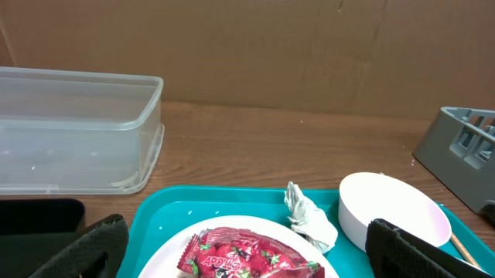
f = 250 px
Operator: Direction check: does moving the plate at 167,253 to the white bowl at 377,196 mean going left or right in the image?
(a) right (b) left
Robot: (a)
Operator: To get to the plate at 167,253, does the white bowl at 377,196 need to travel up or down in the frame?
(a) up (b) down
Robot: (b)
